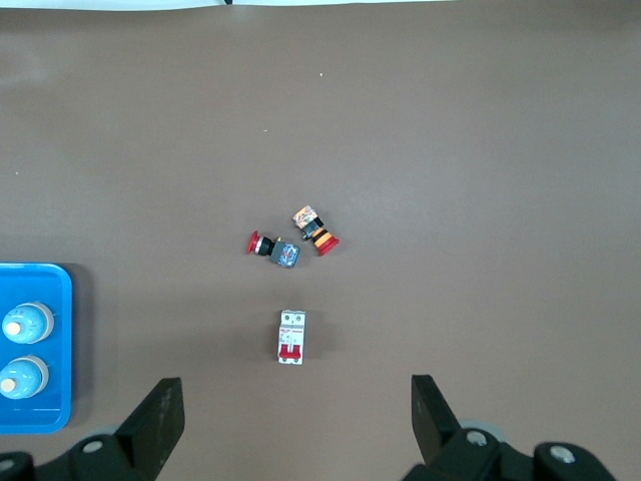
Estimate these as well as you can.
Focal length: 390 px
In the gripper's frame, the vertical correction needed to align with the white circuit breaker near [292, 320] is 10.6 cm down.
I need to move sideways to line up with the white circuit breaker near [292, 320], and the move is 3.0 cm left.
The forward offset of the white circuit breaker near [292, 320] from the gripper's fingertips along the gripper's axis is 41.0 cm.
